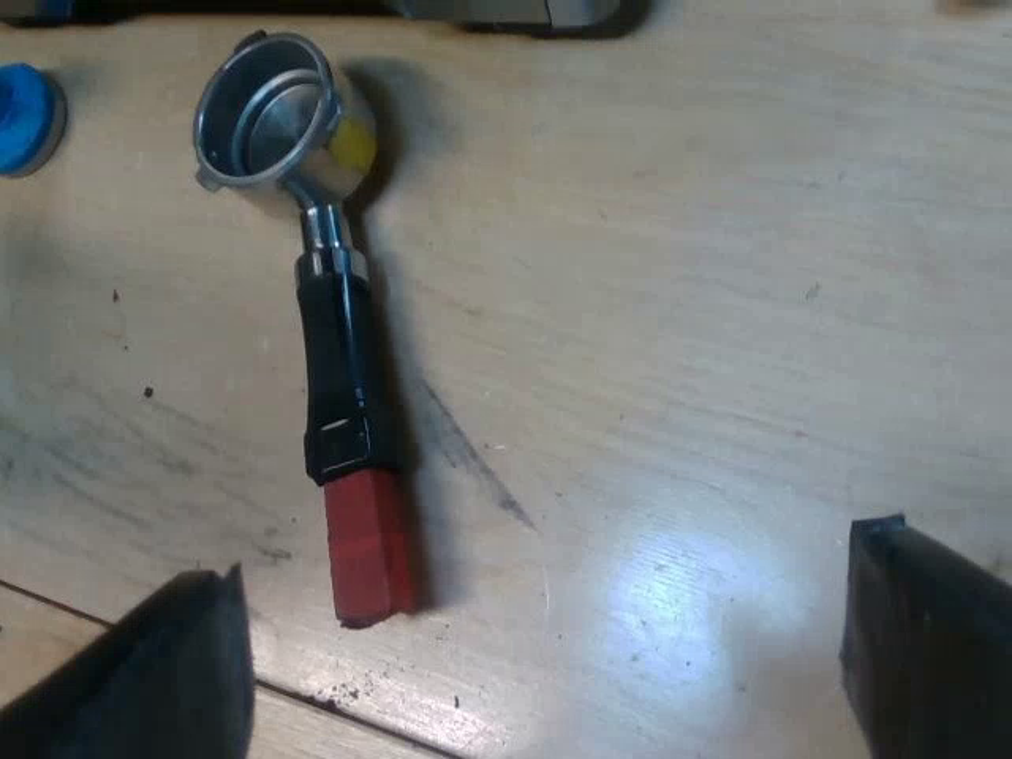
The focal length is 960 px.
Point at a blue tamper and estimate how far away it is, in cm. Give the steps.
Pixel: (24, 119)
Edge pixels: (33, 67), (33, 171)
Apparent span = 171 - 67 = 104 px
True span ≈ 4.6 cm
Distance from the camera = focal length × true span / apparent span = 960 × 4.6 / 104 = 42.5 cm
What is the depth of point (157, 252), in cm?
39.7
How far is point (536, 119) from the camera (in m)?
0.346
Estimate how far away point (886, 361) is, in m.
0.288
